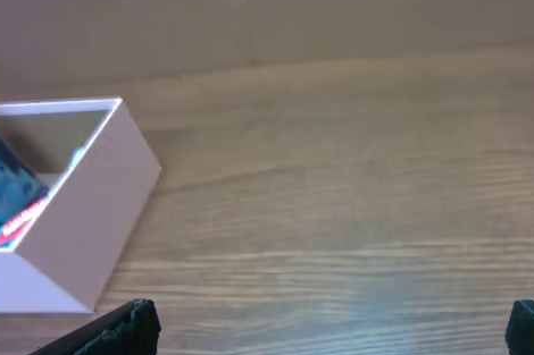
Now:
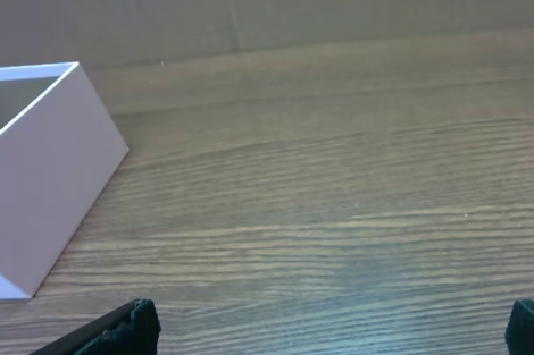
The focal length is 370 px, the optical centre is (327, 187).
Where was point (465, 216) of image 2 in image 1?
[465, 248]
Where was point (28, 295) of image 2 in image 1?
[90, 310]
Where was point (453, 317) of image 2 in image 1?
[451, 342]
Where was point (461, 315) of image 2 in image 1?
[458, 342]
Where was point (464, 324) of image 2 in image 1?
[459, 350]
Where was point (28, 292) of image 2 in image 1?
[89, 306]
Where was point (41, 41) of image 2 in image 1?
[72, 53]
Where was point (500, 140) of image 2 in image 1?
[501, 171]
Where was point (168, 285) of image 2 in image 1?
[208, 305]
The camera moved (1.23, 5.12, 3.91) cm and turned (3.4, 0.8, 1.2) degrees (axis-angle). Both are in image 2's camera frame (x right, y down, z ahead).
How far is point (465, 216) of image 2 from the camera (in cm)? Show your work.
In image 1: (465, 248)
Lens distortion: small
With the camera's turn undone = (465, 248) rotated by (-3.4, -0.8, -1.2) degrees = (462, 268)
Disparity in y = 268 − 216 = 52 px
Pixels from centre = 268 − 187 = 81 px
Depth = (focal length × move down − pixels from centre × move ahead) ÷ disparity = (370 × 5.12 − 81 × 3.91) ÷ 52 = (1894.4 − 316.71) ÷ 52 = 1577.69 ÷ 52 = 30.3 cm
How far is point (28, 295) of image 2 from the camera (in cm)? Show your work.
In image 1: (90, 310)
Lens distortion: small
With the camera's turn undone = (90, 310) rotated by (-3.4, -0.8, -1.2) degrees = (80, 341)
Disparity in x = 80 − 28 = 52 px
Pixels from centre = 80 − 327 = -247 px
Depth = (focal length × move right − pixels from centre × move ahead) ÷ disparity = (370 × 1.23 − (-247) × 3.91) ÷ 52 = (455.1 − (-965.77)) ÷ 52 = 1420.87 ÷ 52 = 27.3 cm
